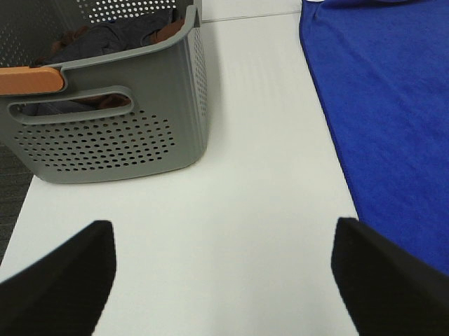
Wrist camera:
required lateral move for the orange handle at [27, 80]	left
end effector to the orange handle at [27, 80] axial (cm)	21
